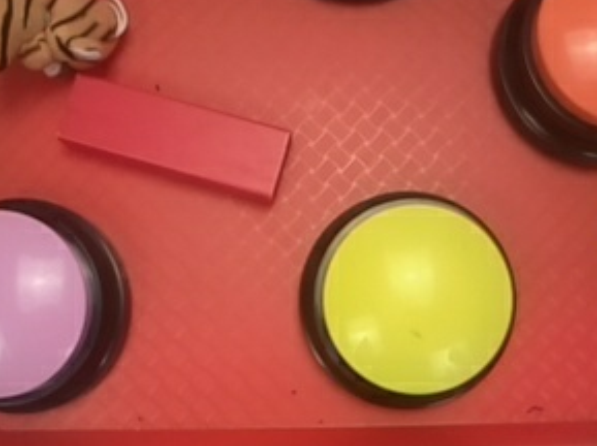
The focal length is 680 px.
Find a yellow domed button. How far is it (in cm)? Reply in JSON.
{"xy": [412, 298], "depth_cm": 23.8}
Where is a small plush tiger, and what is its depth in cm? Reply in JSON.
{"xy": [42, 21], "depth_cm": 24.0}
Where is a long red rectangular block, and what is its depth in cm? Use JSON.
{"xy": [174, 141], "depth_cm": 26.3}
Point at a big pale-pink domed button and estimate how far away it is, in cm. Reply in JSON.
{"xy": [7, 306], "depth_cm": 23.1}
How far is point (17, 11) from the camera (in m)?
0.234
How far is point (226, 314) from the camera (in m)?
0.273
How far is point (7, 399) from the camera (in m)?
0.239
